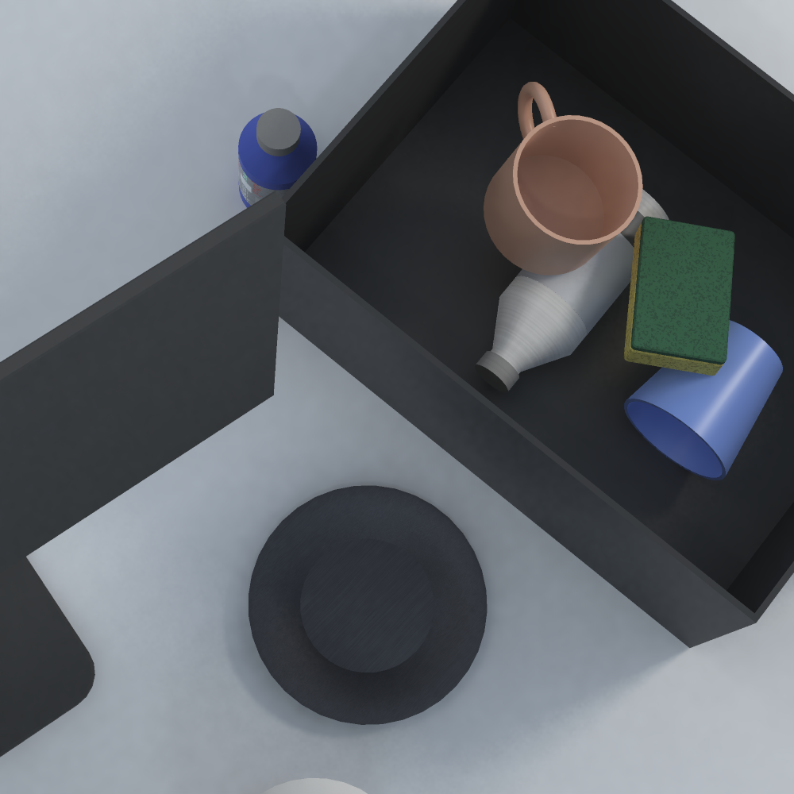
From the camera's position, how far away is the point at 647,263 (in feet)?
4.015

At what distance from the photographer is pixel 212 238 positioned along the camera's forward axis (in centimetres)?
77.9

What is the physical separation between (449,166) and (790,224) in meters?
0.258

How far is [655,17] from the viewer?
1.218m

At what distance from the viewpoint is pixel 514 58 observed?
53.40 inches

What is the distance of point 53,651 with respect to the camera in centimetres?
122.0

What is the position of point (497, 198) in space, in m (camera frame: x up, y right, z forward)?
(0.135, 0.068, 1.210)

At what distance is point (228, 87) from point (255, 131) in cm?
12.2

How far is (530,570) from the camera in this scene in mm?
1270

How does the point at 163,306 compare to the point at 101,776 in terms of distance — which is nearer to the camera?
the point at 163,306

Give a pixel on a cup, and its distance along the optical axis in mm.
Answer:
(707, 406), 1218 mm

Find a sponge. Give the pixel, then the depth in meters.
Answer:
[680,296], 1.217 meters

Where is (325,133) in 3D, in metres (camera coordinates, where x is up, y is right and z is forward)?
(0.197, -0.053, 1.333)

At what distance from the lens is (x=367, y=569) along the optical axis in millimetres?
1257

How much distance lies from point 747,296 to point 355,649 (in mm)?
393

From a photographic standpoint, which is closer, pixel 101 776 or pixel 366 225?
pixel 101 776

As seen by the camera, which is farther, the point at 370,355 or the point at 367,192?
the point at 367,192

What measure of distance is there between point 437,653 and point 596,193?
1.123 ft

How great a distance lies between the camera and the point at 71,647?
122.2cm
